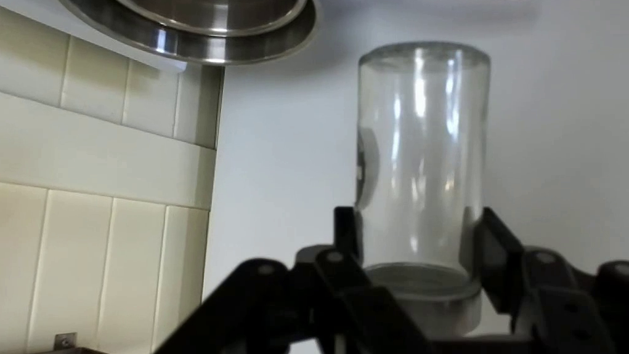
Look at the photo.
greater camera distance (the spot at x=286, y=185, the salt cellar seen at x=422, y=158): spot at x=286, y=185
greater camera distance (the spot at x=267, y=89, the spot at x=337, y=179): spot at x=267, y=89
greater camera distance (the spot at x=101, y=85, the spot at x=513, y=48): spot at x=101, y=85
